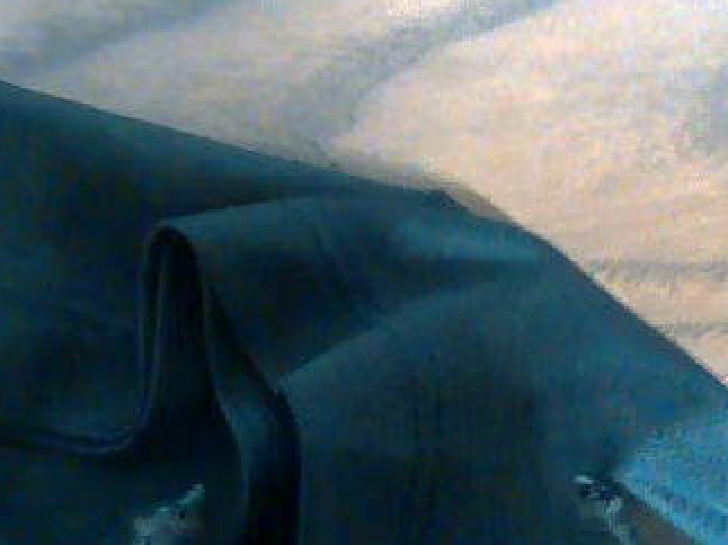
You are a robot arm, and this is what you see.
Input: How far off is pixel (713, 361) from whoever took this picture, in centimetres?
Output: 14.7 cm
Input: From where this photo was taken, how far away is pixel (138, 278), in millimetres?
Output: 112 mm
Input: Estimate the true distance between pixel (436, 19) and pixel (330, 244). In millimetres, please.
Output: 70 mm
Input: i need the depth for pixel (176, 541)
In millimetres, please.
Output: 80 mm
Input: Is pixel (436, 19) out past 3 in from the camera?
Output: Yes
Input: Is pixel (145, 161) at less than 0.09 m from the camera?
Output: No
